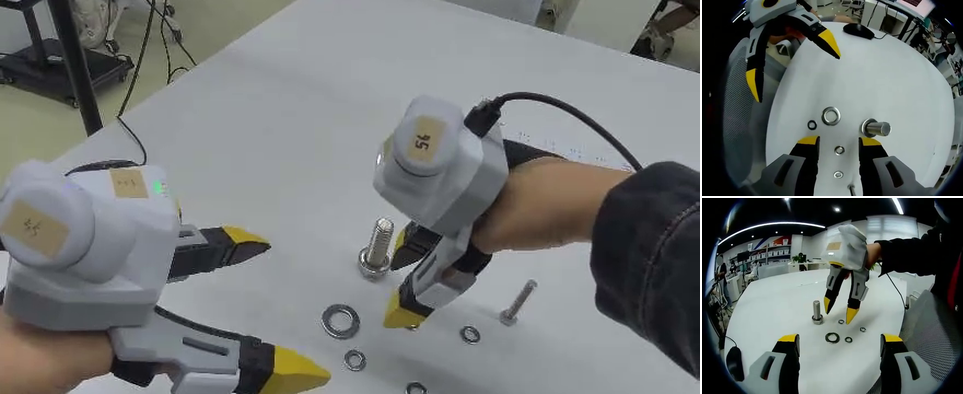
Of the spot at (808, 100) and the small silver steel washer seen at (840, 151), the one sitting further away is the spot at (808, 100).
The segment joining the small silver steel washer seen at (840, 151) and the spot at (806, 141) has a length of 8.4 centimetres.
Looking at the spot at (806, 141) and the spot at (792, 105), what sits nearer the lens is the spot at (806, 141).
The spot at (842, 65) has a depth from the camera of 19.2 centimetres.
Looking through the camera, the spot at (786, 138) is about 15.0 centimetres away.
The direct distance between the spot at (786, 138) and the spot at (905, 98) works out to 29.3 centimetres.
